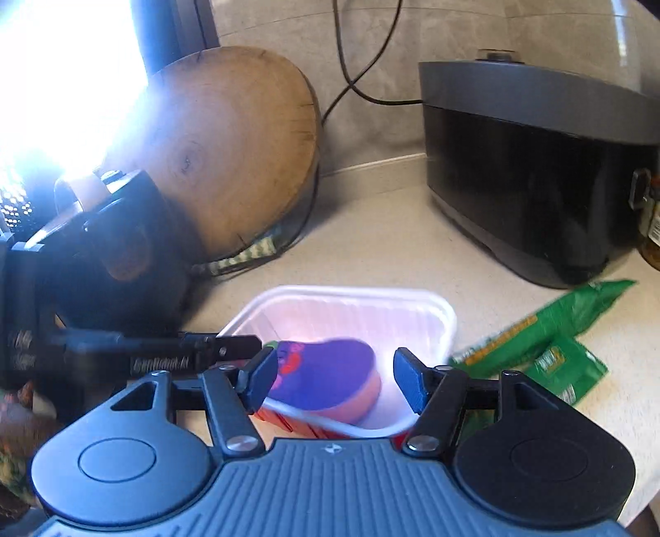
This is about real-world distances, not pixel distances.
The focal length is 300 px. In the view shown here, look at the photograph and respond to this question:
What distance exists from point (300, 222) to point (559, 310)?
1.203 feet

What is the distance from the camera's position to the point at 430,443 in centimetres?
5.5

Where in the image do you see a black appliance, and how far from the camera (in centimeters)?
(536, 165), 22.0 centimeters

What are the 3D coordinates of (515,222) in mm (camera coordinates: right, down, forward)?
(182, -60, 271)

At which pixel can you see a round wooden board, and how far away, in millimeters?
(231, 145), 380 millimeters

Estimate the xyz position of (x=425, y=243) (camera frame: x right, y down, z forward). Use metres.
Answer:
(0.121, -0.051, 0.399)

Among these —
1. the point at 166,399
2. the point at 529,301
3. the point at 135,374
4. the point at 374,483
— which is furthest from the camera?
the point at 529,301

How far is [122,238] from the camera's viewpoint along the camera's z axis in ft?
0.84

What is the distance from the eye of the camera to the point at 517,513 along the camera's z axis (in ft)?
0.11

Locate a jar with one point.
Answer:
(652,231)

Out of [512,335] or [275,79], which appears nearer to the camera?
[512,335]

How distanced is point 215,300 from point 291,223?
156 millimetres

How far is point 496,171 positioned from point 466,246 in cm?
12.7

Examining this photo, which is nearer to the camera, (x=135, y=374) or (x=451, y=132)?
(x=135, y=374)

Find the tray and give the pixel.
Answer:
(351, 310)

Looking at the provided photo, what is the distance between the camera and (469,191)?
0.32 m

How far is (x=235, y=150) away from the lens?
15.02 inches

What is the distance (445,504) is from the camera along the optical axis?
0.04 meters

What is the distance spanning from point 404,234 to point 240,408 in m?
0.39

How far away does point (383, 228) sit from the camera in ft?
1.48

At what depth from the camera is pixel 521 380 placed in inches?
3.12
